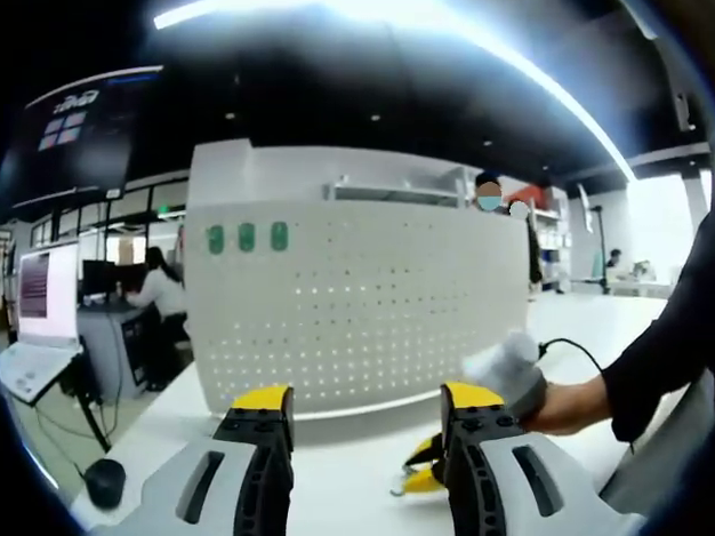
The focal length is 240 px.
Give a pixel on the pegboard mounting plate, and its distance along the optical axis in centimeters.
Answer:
(360, 303), 38.5 centimeters

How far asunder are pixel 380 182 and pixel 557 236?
3.38 meters

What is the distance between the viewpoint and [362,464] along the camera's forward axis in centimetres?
24.8

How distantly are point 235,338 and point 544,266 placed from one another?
14.015ft

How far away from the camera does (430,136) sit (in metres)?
2.64

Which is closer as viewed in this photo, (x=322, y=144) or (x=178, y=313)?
(x=178, y=313)

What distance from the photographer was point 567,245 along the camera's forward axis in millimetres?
3239

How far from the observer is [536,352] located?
0.511ft

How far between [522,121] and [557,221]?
2320mm

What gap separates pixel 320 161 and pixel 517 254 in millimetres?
2752

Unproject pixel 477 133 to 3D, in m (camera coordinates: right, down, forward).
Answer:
(1.527, -1.740, 2.481)

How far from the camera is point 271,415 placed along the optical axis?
0.242 ft

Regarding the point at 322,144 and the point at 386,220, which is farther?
the point at 322,144

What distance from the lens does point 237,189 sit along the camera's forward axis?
2418 mm

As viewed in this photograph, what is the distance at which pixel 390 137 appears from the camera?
8.815 feet

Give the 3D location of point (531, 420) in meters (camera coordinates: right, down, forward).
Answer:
(0.163, 0.142, 0.149)

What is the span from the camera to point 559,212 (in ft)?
10.99

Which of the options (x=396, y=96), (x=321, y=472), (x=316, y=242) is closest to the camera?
(x=321, y=472)
